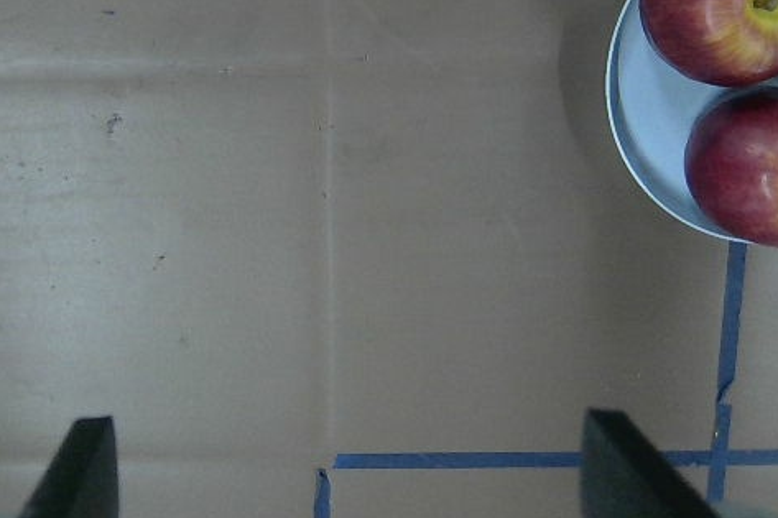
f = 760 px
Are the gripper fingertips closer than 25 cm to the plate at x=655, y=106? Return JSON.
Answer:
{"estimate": false}
